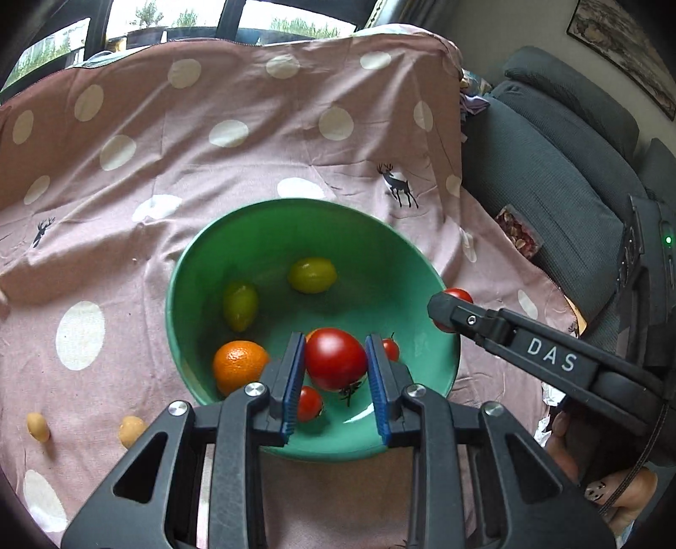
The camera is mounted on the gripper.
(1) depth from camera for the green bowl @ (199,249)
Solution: Around 164 mm.
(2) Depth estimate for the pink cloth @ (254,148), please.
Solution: Around 383 mm.
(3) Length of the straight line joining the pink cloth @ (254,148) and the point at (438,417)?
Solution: Around 445 mm.
